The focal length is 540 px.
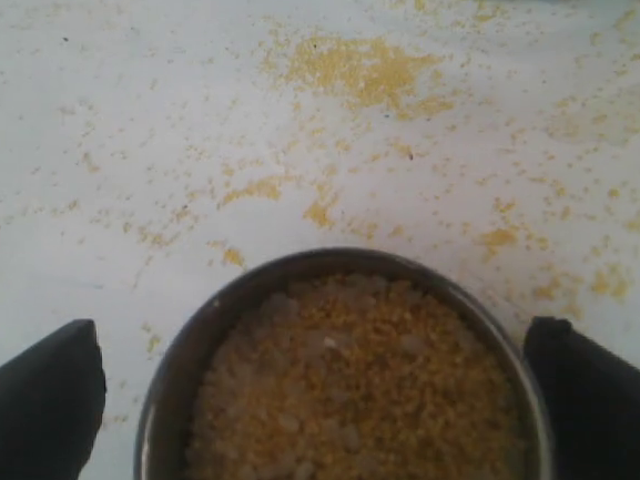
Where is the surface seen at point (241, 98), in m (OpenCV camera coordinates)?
(-0.034, -0.062, 0.234)

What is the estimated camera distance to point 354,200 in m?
0.203

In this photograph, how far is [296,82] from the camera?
0.770 ft

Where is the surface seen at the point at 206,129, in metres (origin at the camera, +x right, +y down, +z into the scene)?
(-0.048, -0.047, 0.227)

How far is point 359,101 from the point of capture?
0.741ft

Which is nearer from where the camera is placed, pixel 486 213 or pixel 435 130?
pixel 486 213

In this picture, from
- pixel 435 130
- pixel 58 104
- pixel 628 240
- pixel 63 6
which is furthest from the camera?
pixel 63 6

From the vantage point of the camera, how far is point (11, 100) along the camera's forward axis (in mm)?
245

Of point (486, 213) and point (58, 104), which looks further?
point (58, 104)

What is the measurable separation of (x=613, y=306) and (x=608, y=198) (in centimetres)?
4.1

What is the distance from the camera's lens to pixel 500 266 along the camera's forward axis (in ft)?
0.606

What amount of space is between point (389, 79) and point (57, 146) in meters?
0.144

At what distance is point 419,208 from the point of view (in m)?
0.199

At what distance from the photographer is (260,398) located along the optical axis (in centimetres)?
10.2

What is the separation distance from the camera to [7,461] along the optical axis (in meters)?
0.086

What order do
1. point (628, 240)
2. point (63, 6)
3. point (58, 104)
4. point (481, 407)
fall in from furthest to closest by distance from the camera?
1. point (63, 6)
2. point (58, 104)
3. point (628, 240)
4. point (481, 407)

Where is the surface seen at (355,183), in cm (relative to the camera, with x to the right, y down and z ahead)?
(1.3, -2.2, 20.7)

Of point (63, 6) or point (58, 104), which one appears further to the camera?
point (63, 6)

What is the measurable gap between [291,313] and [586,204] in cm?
13.2

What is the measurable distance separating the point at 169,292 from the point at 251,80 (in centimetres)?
10.3

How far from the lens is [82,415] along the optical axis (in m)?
0.110

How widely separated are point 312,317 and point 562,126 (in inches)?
5.94
